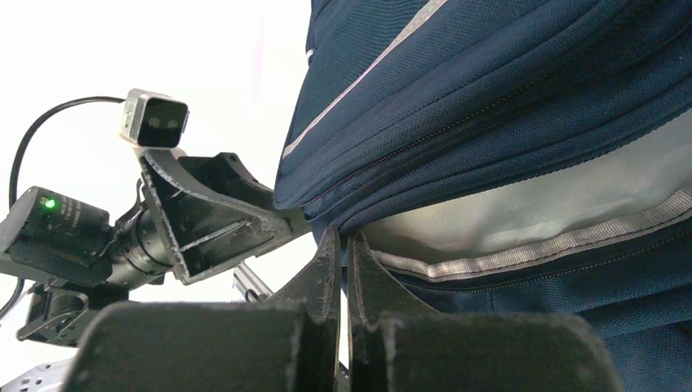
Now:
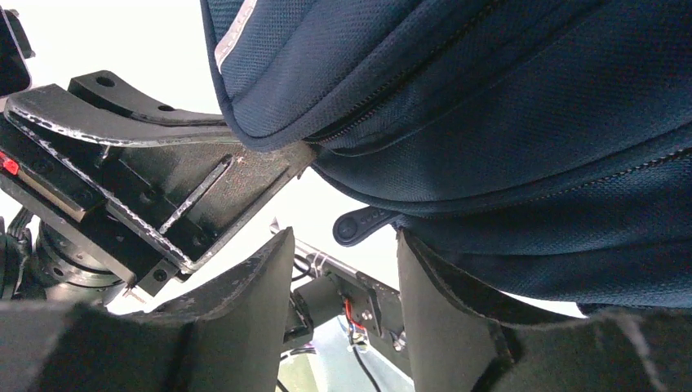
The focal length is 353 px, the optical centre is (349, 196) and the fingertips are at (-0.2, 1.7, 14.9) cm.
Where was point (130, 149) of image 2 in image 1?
[189, 196]
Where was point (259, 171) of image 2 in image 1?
[256, 235]
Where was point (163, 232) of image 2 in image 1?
[182, 250]
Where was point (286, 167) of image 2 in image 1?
[272, 237]
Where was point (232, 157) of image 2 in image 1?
[245, 221]
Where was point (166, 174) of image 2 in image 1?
[201, 218]
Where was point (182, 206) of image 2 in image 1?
[201, 239]
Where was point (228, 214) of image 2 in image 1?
[225, 254]
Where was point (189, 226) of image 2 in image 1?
[198, 254]
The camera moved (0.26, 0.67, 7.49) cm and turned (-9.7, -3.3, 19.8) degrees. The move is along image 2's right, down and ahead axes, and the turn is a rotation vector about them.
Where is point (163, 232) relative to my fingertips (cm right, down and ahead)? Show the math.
In image 1: (182, 250)
Lens distortion: small
Corrected for the turn = (182, 250) rotated by (9.7, 3.3, -19.8) degrees = (226, 238)
Parallax in x = 226 - 163 = 63 px
Pixels from centre = 226 - 349 = -123 px
Depth = (focal length × move right - pixels from centre × move ahead) / parallax = (353 × 0.26 - (-123) × 7.49) / 63 = (91.78 - (-921.27)) / 63 = 1013.05 / 63 = 16.1 cm
Right of the camera = (x - centre x) × depth / focal length = (163 - 349) × 16.1 / 353 = -8.5 cm
Down from the camera = (y - centre y) × depth / focal length = (232 - 196) × 16.1 / 353 = 1.6 cm
Offset = (right, down, depth) - fingertips = (-8.5, 1.6, 16.1) - (-0.2, 1.7, 14.9) = (-8.3, -0.1, 1.2) cm
Between the fingers? no
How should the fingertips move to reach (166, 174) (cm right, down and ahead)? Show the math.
In image 1: (201, 218)
Lens distortion: small
Corrected for the turn = (201, 218) rotated by (9.7, 3.3, -19.8) degrees = (231, 204)
Parallax in x = 231 - 166 = 65 px
Pixels from centre = 231 - 349 = -118 px
Depth = (focal length × move right - pixels from centre × move ahead) / parallax = (353 × 0.26 - (-118) × 7.49) / 65 = (91.78 - (-883.82)) / 65 = 975.6 / 65 = 15.0 cm
Right of the camera = (x - centre x) × depth / focal length = (166 - 349) × 15.0 / 353 = -7.8 cm
Down from the camera = (y - centre y) × depth / focal length = (174 - 196) × 15.0 / 353 = -0.9 cm
Offset = (right, down, depth) - fingertips = (-7.8, -0.9, 15.0) - (-0.2, 1.7, 14.9) = (-7.6, -2.6, 0.1) cm
Between the fingers? no
